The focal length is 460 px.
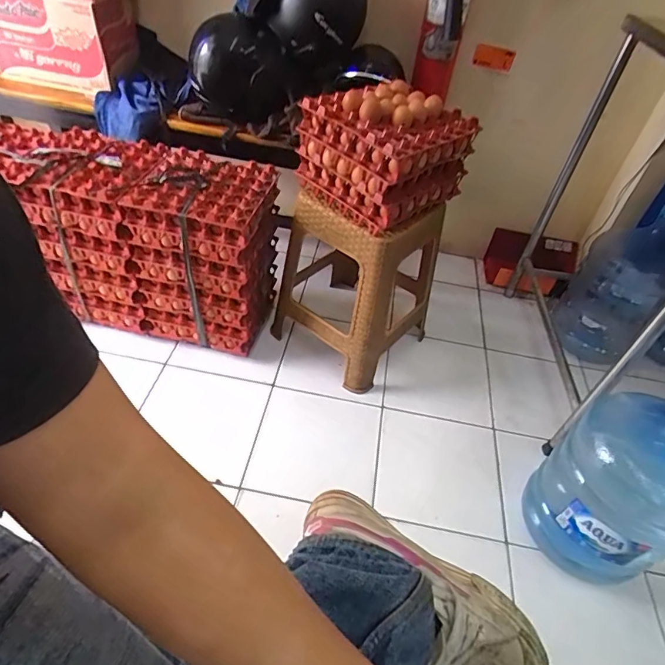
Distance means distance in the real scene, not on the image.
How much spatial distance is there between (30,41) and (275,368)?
1228 mm

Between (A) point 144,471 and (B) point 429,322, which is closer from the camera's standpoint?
(A) point 144,471

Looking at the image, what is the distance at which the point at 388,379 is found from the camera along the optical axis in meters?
1.33

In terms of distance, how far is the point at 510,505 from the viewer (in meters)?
1.08

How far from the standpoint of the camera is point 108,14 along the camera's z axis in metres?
1.43

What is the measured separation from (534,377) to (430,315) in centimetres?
37.6

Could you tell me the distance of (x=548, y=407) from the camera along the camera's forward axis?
4.255 ft

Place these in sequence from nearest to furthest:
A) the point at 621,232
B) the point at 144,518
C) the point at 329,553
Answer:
1. the point at 144,518
2. the point at 329,553
3. the point at 621,232

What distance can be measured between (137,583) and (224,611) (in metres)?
0.05

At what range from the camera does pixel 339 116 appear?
980 mm

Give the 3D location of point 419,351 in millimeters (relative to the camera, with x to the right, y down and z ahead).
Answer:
(271, 60, 1438)

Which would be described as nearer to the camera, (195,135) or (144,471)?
(144,471)

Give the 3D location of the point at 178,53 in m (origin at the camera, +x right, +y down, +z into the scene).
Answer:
(-0.521, -0.945, 1.559)

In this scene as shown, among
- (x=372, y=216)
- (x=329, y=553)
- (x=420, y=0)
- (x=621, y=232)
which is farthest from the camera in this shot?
(x=420, y=0)

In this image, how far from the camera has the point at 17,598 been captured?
33.6 cm

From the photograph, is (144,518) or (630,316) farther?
(630,316)

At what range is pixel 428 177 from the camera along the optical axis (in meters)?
1.02

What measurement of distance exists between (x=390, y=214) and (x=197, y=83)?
0.78m

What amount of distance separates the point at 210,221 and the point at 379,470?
739 millimetres

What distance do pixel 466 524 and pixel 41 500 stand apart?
1022mm

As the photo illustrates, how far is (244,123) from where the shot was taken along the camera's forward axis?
53.08 inches

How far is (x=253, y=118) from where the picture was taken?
52.60 inches

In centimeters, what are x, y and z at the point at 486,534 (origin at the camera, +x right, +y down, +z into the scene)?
(35.1, 46.0, 104.8)
